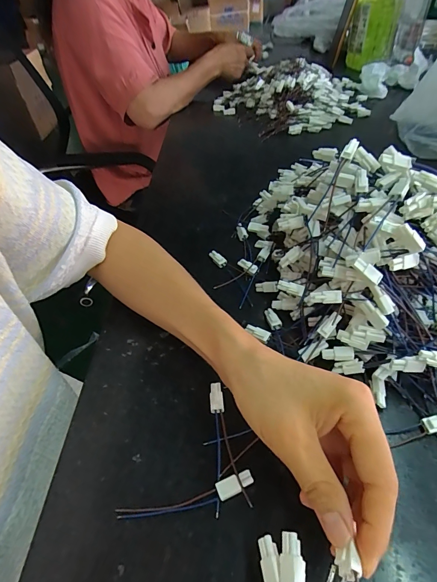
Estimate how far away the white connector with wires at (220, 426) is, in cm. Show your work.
Edges: (216, 382), (225, 501)
Physical size: about 9.0 cm
Apparent size = sqrt((225 - 216)^2 + (501 - 382)^2) = 119 px
Focal length: about 340 px
Distance = focal length * physical size / apparent size = 340 * 9.0 / 119 = 25.7 cm
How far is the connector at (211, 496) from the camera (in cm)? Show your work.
Edges: (117, 518), (252, 476)
Physical size: about 9.6 cm
Apparent size = sqrt((252 - 117)^2 + (518 - 476)^2) = 141 px
Distance = focal length * physical size / apparent size = 340 * 9.6 / 141 = 23.1 cm
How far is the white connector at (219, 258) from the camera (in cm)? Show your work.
Edges: (210, 251), (225, 266)
Physical size: about 2.4 cm
Apparent size = sqrt((225 - 210)^2 + (266 - 251)^2) = 21 px
Distance = focal length * physical size / apparent size = 340 * 2.4 / 21 = 38.9 cm
